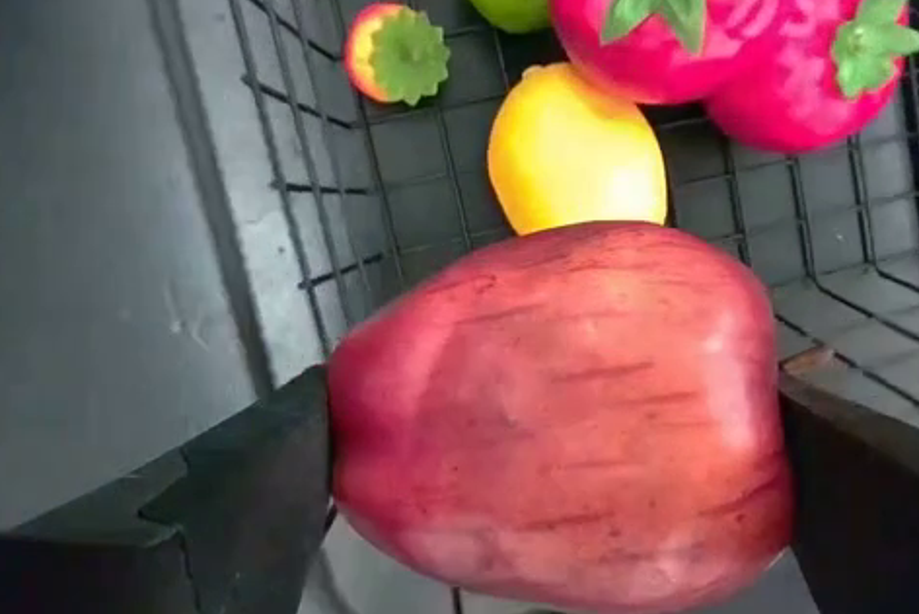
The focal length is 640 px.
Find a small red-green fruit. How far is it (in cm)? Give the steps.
Location: (398, 53)
Edges: (345, 49), (448, 56)
Apparent size = √((448 - 345)² + (56 - 49)²) = 103 px
Actual size ≈ 3.5 cm
Distance from the camera = focal length × actual size / apparent size = 640 × 3.5 / 103 = 21.7 cm
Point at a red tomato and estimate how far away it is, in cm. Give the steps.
Location: (653, 71)
Edges: (555, 25), (775, 25)
Apparent size = 775 - 555 = 220 px
Actual size ≈ 5.7 cm
Distance from the camera = focal length × actual size / apparent size = 640 × 5.7 / 220 = 16.6 cm
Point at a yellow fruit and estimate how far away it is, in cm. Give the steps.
Location: (575, 162)
Edges: (490, 152), (657, 140)
Apparent size = √((657 - 490)² + (152 - 140)²) = 167 px
Actual size ≈ 5.5 cm
Distance from the camera = focal length × actual size / apparent size = 640 × 5.5 / 167 = 21.1 cm
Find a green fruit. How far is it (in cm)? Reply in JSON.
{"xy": [511, 4], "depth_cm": 21.1}
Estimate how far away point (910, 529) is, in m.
0.07
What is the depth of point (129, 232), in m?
0.24
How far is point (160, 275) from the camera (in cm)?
24.0
